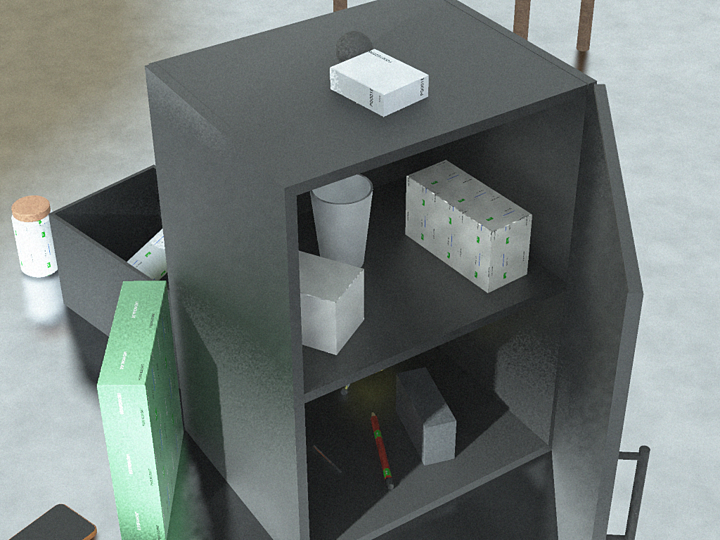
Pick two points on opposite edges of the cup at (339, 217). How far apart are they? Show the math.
Physical span ≈ 6.7 cm
Opposite edges: (313, 214), (368, 221)
Apparent span = √((368 − 313)² + (221 − 214)²) = 55 px
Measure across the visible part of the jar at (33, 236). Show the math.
Physical span ≈ 13.2 cm
Opposite edges: (30, 195), (37, 277)
Apparent span = √((37 − 30)² + (277 − 195)²) = 82 px
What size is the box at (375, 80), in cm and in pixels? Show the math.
Physical span ≈ 9.5 cm
Opposite edges: (340, 63), (417, 101)
Apparent span = √((417 − 340)² + (101 − 63)²) = 86 px
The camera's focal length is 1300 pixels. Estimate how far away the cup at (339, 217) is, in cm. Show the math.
Depth = focal length × physical span ÷ apparent span = 1300 × 6.7 ÷ 55 = 158.4 cm
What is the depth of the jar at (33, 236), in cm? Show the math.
Depth = focal length × physical span ÷ apparent span = 1300 × 13.2 ÷ 82 = 209.3 cm
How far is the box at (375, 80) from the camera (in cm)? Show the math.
Depth = focal length × physical span ÷ apparent span = 1300 × 9.5 ÷ 86 = 143.6 cm
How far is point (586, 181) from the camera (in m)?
1.478
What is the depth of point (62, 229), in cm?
194.3
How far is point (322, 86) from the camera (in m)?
1.448
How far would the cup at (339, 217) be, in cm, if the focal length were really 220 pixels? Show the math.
Depth = focal length × physical span ÷ apparent span = 220 × 6.7 ÷ 55 = 26.8 cm
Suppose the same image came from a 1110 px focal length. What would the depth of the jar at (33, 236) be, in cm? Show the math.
Depth = focal length × physical span ÷ apparent span = 1110 × 13.2 ÷ 82 = 178.7 cm
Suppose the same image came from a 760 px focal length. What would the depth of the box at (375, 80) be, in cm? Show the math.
Depth = focal length × physical span ÷ apparent span = 760 × 9.5 ÷ 86 = 84.0 cm
